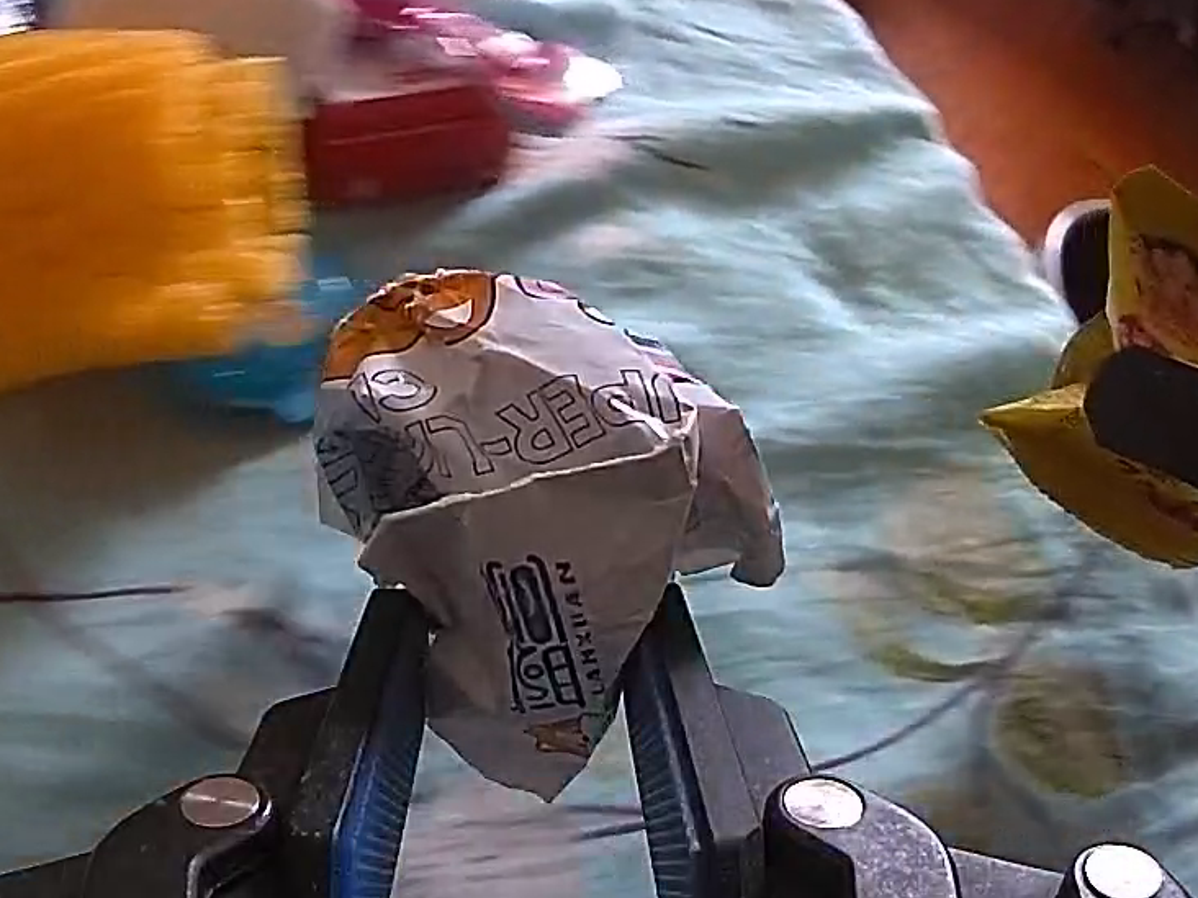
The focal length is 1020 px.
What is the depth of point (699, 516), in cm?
10.8
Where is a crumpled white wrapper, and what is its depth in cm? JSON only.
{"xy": [540, 478], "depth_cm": 10.1}
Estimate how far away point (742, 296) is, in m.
0.227
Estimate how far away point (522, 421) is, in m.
0.107
